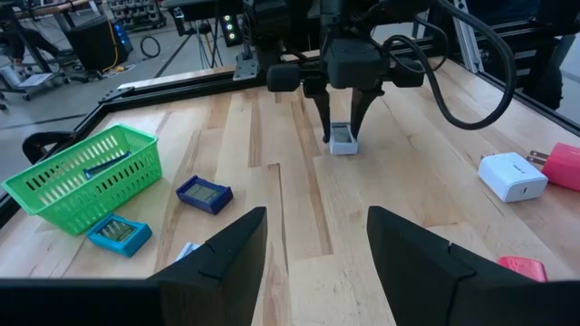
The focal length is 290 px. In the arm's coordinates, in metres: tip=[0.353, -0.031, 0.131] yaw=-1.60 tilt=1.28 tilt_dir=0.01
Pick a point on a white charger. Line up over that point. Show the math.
White charger: pixel (510, 176)
Going straight down, the gripper lands: below the picture
Error right in the picture ≈ 0.183 m
Error up in the picture ≈ 0.141 m
Picture right, in the arm's axes = (cos(yaw), sin(yaw)) = (cos(-1.60), sin(-1.60)) = (-0.029, -1.000)
Picture up, in the arm's axes = (-sin(yaw), cos(yaw)) = (1.000, -0.029)
Move = error right × picture right + error up × picture up = 0.183 × (-0.029, -1.000) + 0.141 × (1.000, -0.029) = (0.136, -0.187) m
Target = tip + move = (0.353, -0.031) + (0.136, -0.187) = (0.489, -0.218) m
Length of the move = √(0.136² + (-0.187)²) = 0.231 m
Already lined up (within 0.02 m)? 0.231 ≥ 0.02, so no
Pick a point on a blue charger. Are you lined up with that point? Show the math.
Blue charger: pixel (120, 234)
Going straight down, the gripper lands: below the picture
Error right in the picture ≈ -0.218 m
Error up in the picture ≈ 0.130 m
Picture right, in the arm's axes = (cos(yaw), sin(yaw)) = (cos(-1.60), sin(-1.60)) = (-0.029, -1.000)
Picture up, in the arm's axes = (-sin(yaw), cos(yaw)) = (1.000, -0.029)
Move = error right × picture right + error up × picture up = -0.218 × (-0.029, -1.000) + 0.130 × (1.000, -0.029) = (0.136, 0.214) m
Target = tip + move = (0.353, -0.031) + (0.136, 0.214) = (0.489, 0.183) m
Length of the move = √(0.136² + 0.214²) = 0.254 m
Lined up (within 0.02 m)? 0.254 ≥ 0.02, so no
